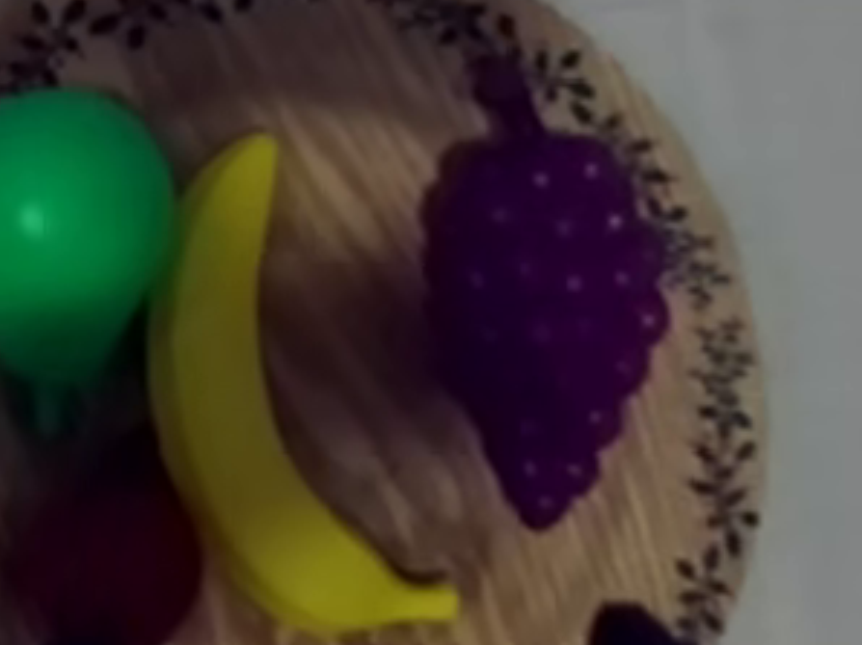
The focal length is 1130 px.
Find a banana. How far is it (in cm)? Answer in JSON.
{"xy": [313, 574], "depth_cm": 29.8}
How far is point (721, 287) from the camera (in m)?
0.344
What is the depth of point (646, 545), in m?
0.348
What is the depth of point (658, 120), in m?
0.335
